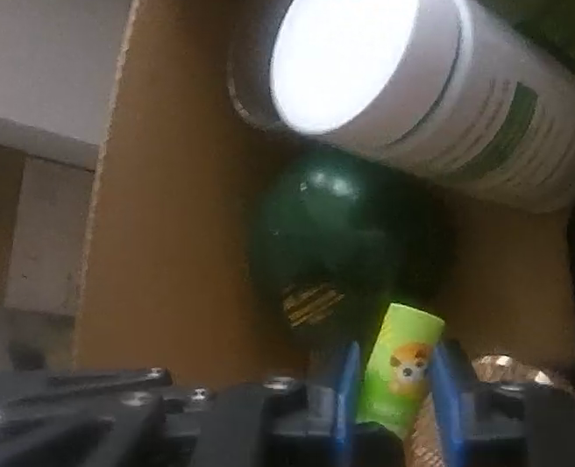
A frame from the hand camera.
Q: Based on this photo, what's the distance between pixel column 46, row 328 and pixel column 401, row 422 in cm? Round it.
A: 142 cm
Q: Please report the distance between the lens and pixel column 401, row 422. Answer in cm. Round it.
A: 13 cm
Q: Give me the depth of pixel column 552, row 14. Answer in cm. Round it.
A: 19 cm
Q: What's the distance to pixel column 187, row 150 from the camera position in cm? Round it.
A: 28 cm
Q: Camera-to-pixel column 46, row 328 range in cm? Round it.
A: 142 cm
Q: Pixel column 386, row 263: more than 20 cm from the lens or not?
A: yes
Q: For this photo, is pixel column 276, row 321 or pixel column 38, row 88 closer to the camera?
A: pixel column 276, row 321
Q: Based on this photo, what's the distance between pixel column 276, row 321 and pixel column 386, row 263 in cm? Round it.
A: 9 cm
